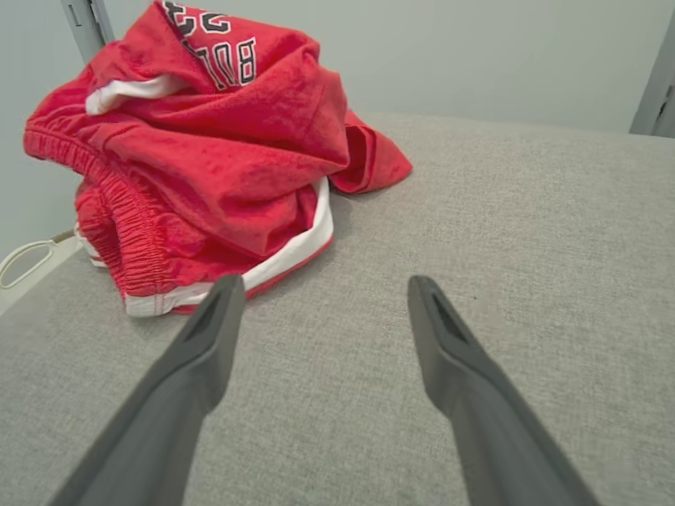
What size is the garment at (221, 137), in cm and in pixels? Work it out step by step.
Real size ~ 16.6 cm
Edges: (85, 243), (318, 64)
Size in pixels = sqrt((318 - 85)**2 + (243 - 64)**2) = 294 px
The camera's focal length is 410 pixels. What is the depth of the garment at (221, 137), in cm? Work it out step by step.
Depth = focal length * real size / size in pixels = 410 * 16.6 / 294 = 23.1 cm
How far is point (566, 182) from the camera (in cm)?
29.8
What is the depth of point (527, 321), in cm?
20.7
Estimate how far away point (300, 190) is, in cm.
24.7
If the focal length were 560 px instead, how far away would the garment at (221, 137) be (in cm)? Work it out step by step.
Depth = focal length * real size / size in pixels = 560 * 16.6 / 294 = 31.6 cm
